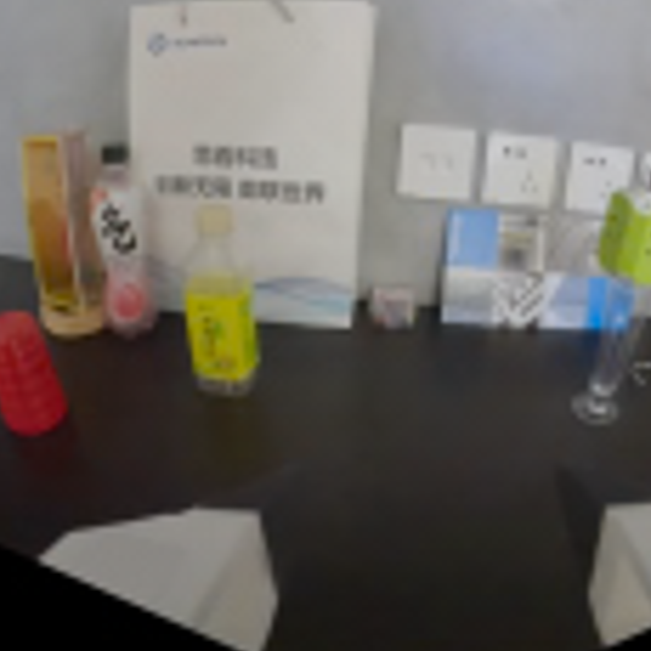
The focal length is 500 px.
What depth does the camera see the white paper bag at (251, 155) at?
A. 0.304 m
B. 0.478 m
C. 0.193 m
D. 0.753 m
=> B
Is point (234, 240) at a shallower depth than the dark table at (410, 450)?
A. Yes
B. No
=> B
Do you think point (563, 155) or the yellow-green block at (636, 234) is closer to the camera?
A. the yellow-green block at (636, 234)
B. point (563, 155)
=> A
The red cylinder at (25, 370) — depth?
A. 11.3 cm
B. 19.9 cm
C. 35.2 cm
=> C
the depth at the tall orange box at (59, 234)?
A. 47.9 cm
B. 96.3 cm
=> A
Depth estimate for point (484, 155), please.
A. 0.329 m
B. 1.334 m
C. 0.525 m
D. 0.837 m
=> C
